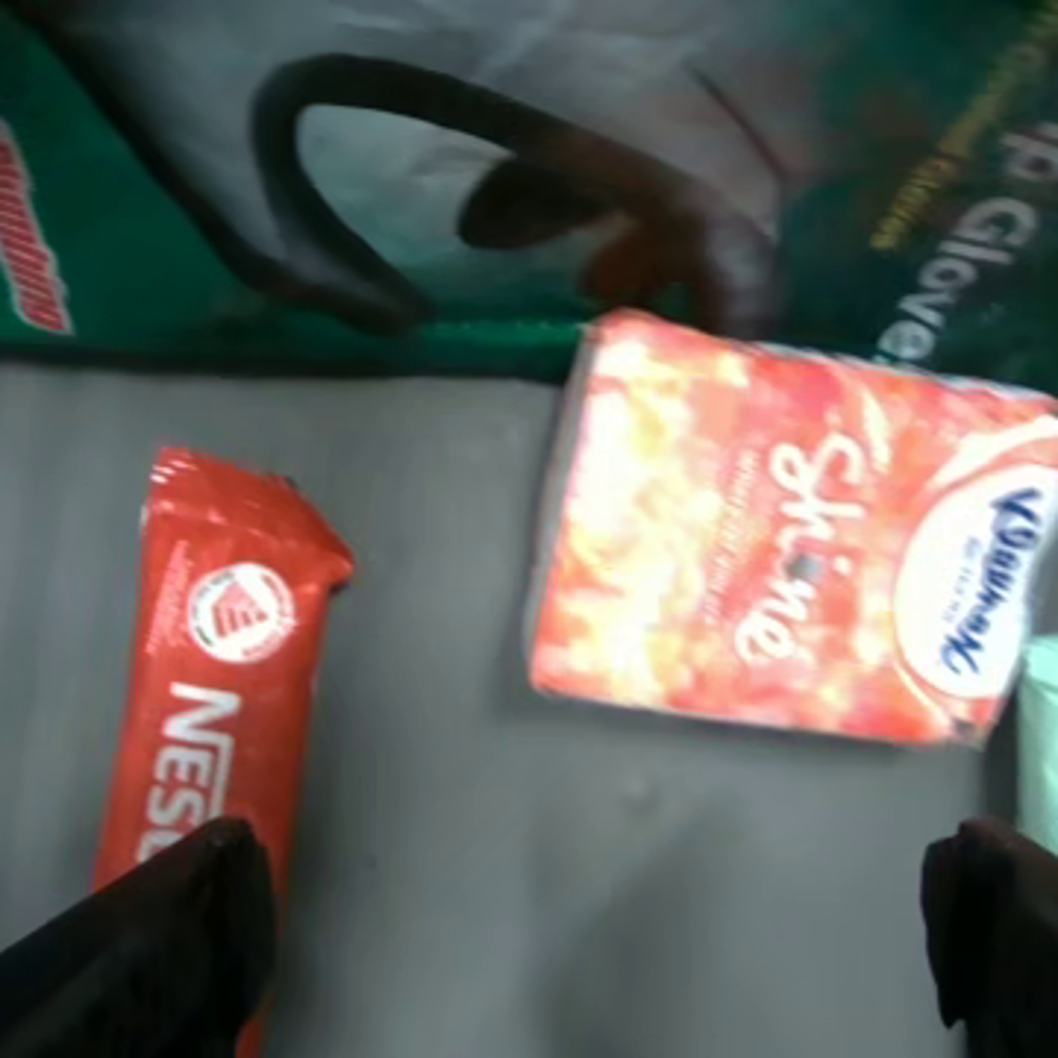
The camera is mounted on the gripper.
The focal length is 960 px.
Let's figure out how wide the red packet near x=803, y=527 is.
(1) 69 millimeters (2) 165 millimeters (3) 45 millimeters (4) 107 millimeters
1
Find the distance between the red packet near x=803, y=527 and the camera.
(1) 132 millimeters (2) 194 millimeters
1
